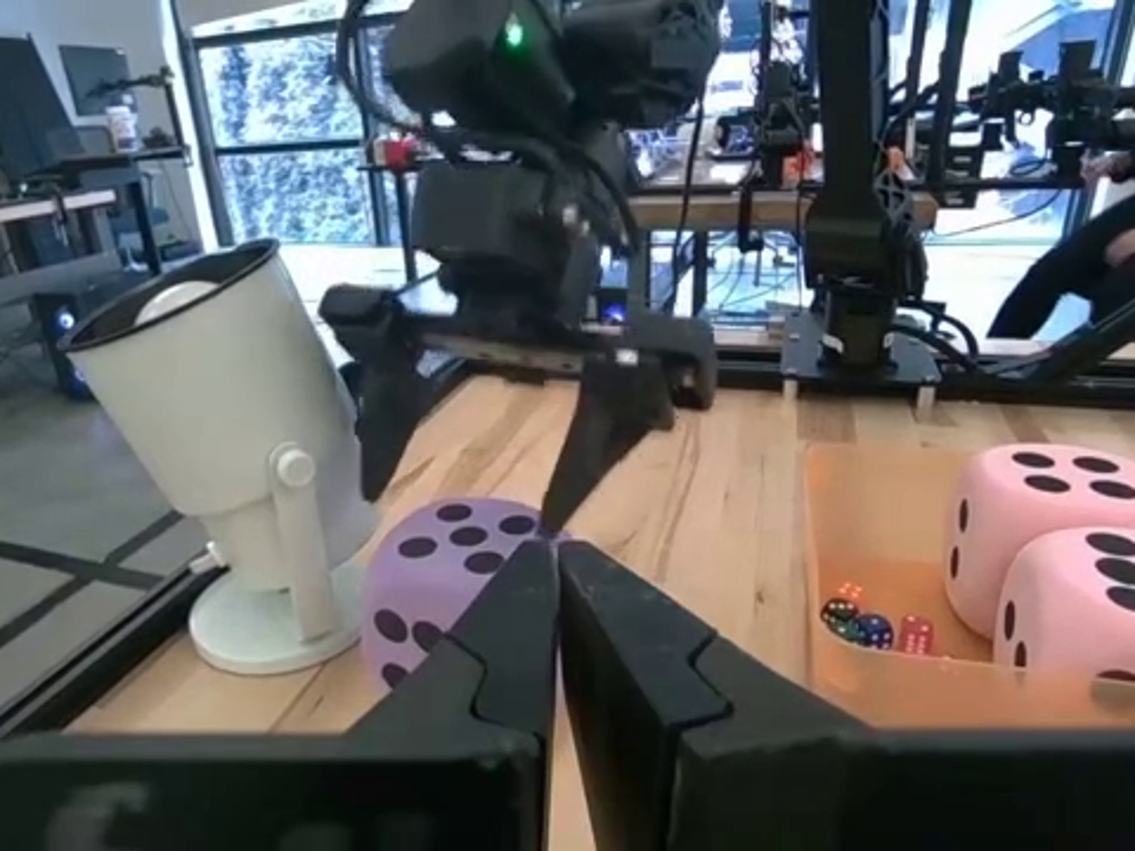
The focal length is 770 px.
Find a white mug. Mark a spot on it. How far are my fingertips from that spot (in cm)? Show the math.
Where the fingertips would meet: pixel (563, 567), depth ≈ 11.0 cm
White mug: pixel (240, 450), depth ≈ 34.2 cm
Forward = object depth - fingertip depth = 34.2 - 11.0 = 23.2 cm
Right of the fingertips ≈ -12.3 cm
Down from the fingertips ≈ -1.2 cm
Straight-line distance = sqrt(forward^2 + right^2 + down^2) = sqrt(23.2^2 + (-12.3)^2 + (-1.2)^2) = 26.3 cm
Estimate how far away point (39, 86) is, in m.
3.520
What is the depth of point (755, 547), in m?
0.462
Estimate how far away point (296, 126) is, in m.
4.953
